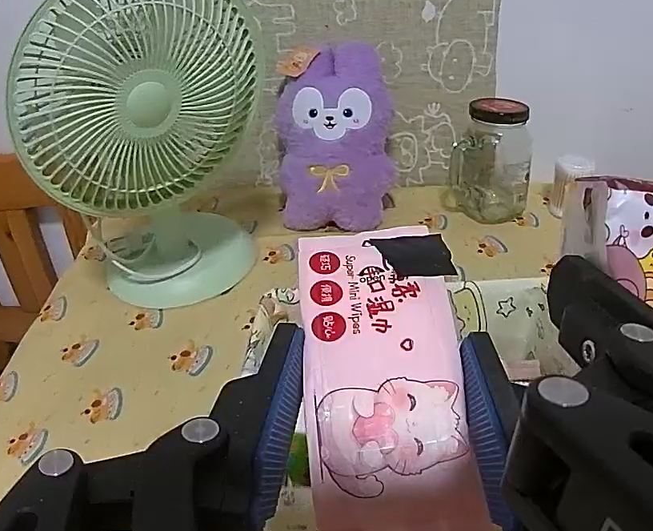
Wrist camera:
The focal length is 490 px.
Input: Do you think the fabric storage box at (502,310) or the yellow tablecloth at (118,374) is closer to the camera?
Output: fabric storage box
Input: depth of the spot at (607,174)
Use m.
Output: 0.67
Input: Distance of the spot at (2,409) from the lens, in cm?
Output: 35
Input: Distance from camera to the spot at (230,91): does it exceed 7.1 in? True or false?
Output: True.
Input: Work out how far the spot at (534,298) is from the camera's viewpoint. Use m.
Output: 0.31
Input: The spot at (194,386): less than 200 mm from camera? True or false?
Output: False.
